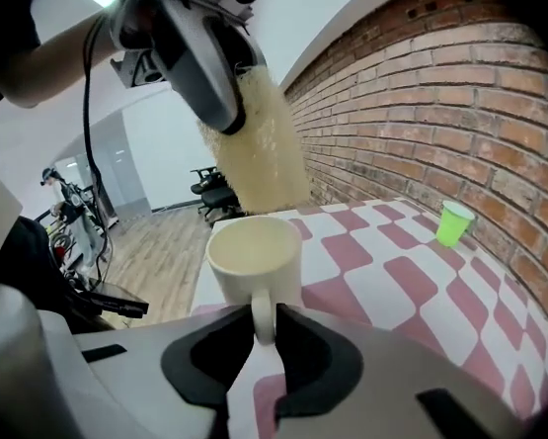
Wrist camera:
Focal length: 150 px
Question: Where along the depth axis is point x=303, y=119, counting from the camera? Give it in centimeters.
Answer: roughly 113.9 cm

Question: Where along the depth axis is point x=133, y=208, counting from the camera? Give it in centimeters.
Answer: roughly 257.2 cm

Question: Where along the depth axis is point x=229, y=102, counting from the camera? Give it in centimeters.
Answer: roughly 6.8 cm

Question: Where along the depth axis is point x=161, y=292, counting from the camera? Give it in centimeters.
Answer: roughly 105.0 cm

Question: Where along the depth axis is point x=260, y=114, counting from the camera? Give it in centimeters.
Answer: roughly 7.6 cm

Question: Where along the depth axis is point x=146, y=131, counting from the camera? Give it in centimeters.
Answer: roughly 186.2 cm

